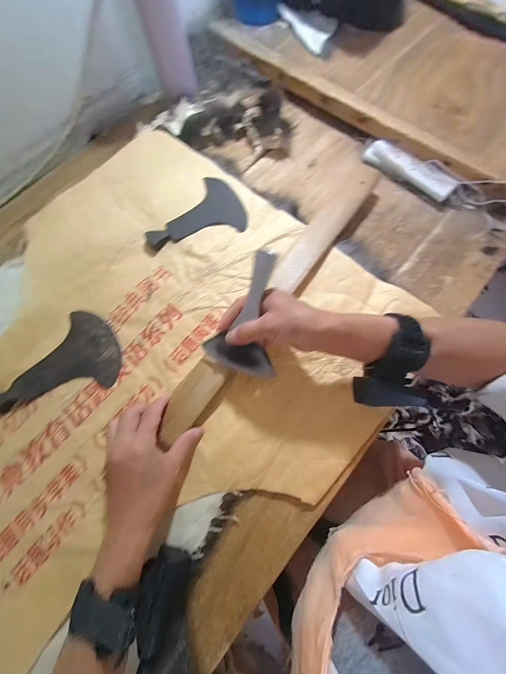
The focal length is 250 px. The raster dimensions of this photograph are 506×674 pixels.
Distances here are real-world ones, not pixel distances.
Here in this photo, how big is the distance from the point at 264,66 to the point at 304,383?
59.1 centimetres

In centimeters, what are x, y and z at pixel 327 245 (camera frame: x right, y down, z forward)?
(10.8, -13.2, 35.9)

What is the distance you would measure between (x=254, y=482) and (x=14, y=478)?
0.287 m

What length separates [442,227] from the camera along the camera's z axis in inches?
15.36

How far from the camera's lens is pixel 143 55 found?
1.479 ft

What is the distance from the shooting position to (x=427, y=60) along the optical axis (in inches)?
17.39

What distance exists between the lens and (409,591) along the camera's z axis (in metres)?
0.155

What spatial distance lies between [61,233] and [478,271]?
62.7 centimetres

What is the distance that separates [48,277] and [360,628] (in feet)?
1.705

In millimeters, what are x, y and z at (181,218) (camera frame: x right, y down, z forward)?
(-115, -190, 397)

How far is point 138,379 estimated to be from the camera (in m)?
0.326

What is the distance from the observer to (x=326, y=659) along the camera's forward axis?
0.581 ft

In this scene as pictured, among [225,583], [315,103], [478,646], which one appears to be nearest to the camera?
[478,646]

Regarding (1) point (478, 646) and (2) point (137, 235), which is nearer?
(1) point (478, 646)

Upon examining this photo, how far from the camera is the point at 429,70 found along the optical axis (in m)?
0.438

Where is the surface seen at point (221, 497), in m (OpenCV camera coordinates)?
(-0.036, 0.186, 0.286)

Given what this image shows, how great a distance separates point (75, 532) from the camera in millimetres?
273

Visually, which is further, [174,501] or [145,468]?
[174,501]

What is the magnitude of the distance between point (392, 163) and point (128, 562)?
0.616m

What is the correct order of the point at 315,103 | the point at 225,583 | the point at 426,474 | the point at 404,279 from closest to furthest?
the point at 426,474, the point at 225,583, the point at 404,279, the point at 315,103

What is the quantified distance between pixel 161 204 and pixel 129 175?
88 millimetres

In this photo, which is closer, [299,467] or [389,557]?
[389,557]

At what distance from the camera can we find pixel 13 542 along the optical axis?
10.71 inches
